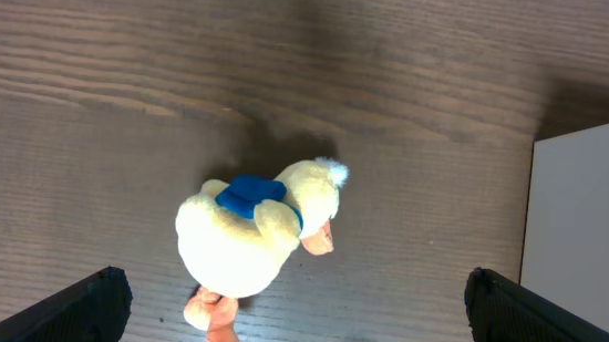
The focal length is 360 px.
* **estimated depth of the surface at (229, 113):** 286 millimeters
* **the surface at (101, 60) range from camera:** 282 millimeters
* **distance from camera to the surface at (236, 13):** 295 millimeters
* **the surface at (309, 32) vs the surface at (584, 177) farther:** the surface at (309, 32)
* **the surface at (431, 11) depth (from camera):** 310 millimeters
